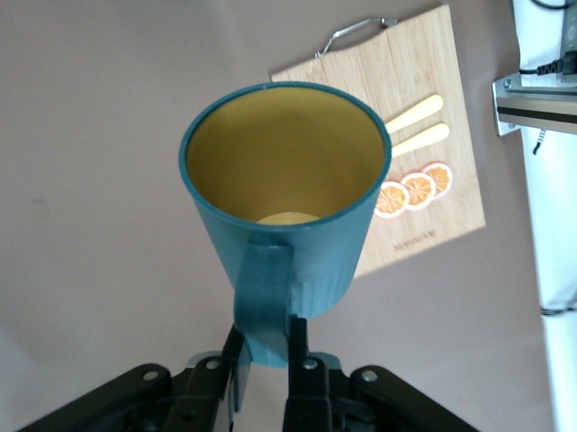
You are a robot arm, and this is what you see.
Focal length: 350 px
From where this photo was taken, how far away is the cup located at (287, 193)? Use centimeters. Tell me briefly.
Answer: In this image, the depth of the cup located at (287, 193) is roughly 21.0 cm.
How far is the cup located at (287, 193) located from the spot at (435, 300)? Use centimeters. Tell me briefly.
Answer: Going straight from the cup located at (287, 193) to the spot at (435, 300) covers 51.1 cm.
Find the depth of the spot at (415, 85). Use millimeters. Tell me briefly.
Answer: The estimated depth of the spot at (415, 85) from the camera is 463 mm.
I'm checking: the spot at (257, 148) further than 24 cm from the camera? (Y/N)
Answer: N
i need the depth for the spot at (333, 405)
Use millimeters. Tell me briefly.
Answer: The range from the camera to the spot at (333, 405) is 107 mm.
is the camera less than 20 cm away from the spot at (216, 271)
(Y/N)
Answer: N
